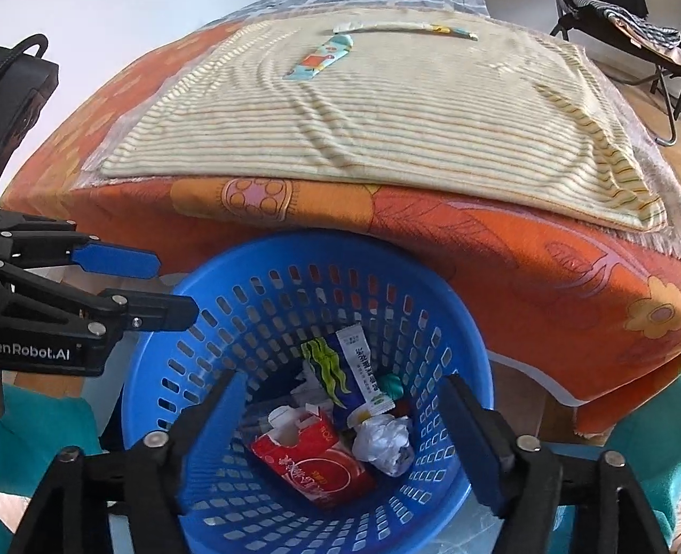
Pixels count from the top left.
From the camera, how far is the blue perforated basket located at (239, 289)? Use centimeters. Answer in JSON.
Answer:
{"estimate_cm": 25}
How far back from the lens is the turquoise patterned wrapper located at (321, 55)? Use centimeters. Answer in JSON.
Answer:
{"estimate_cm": 28}
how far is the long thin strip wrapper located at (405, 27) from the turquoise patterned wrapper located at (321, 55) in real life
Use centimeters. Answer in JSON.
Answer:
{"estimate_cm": 13}
